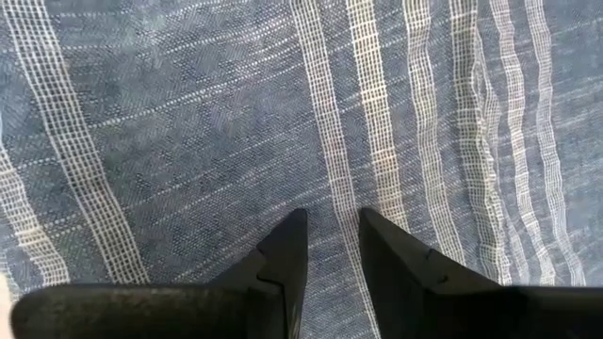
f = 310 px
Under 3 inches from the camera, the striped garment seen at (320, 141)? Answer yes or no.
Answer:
no
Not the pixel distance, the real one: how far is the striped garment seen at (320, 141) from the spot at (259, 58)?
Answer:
1.2 inches
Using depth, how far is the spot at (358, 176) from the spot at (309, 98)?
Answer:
1.2 inches
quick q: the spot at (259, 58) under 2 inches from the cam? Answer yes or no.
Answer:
no
